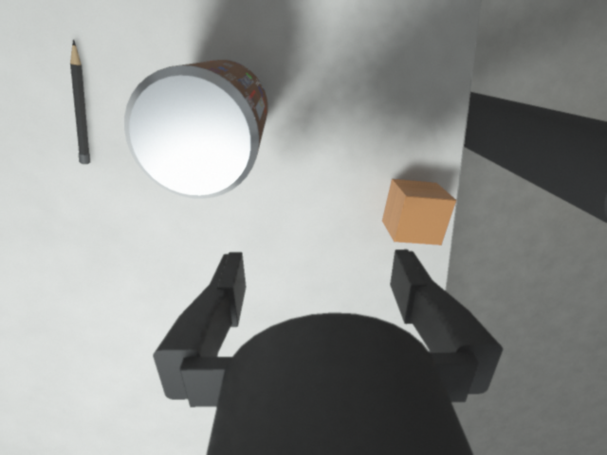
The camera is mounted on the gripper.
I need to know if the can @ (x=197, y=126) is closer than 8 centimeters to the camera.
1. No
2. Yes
1.
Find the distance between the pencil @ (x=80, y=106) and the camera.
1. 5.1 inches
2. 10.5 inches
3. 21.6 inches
2.
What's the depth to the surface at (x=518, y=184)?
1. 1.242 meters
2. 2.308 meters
1.
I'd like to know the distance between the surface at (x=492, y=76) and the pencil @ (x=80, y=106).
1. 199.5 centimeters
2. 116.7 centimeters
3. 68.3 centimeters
2.
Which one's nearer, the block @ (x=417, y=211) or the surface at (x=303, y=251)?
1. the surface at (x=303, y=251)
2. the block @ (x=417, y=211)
2.
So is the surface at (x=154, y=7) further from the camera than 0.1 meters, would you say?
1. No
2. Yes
2.
